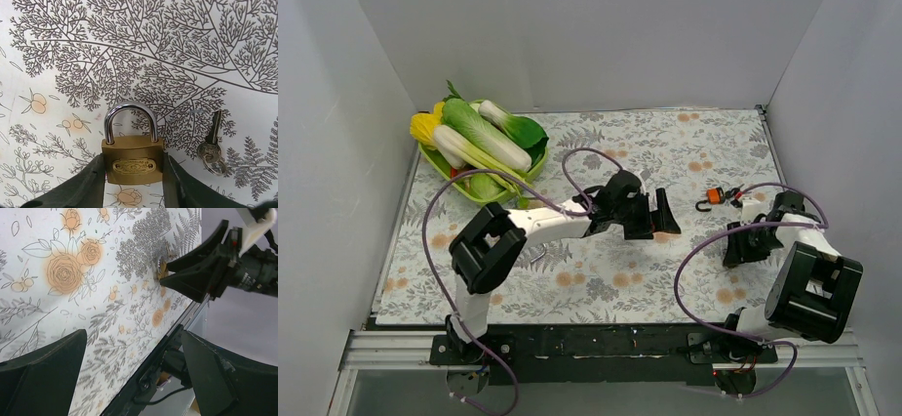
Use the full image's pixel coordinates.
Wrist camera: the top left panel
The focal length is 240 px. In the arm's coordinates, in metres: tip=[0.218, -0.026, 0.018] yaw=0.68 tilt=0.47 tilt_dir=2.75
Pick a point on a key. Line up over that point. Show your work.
Key: pixel (212, 148)
Going straight down, the gripper lands at: (135, 159)
Offset right in the image ~ 0.045 m
Offset up in the image ~ 0.010 m
Image right, in the arm's axes = (cos(yaw), sin(yaw)) = (cos(0.68), sin(0.68)) = (0.778, 0.629)
Image up, in the arm's axes = (-sin(yaw), cos(yaw)) = (-0.629, 0.778)
Move = offset right * image right + offset up * image up = 0.045 * (0.778, 0.629) + 0.010 * (-0.629, 0.778) = (0.029, 0.036) m
Target = tip + move = (0.218, -0.026) + (0.029, 0.036) = (0.247, 0.010) m
Distance to move = sqrt(0.029**2 + 0.036**2) = 0.046 m
Lined up already (within 0.02 m)? 0.046 >= 0.02, so no
